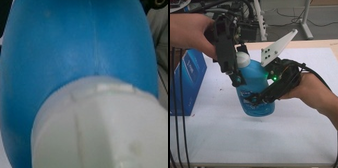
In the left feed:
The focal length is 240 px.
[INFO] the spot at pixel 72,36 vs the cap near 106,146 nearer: the cap near 106,146
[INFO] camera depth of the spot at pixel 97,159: 54mm
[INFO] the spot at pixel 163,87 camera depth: 479mm
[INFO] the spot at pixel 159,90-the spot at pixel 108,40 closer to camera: the spot at pixel 108,40
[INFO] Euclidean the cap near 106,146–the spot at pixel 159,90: 462mm
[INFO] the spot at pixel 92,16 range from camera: 73mm
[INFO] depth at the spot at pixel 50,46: 83mm
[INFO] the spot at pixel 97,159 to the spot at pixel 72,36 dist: 46mm
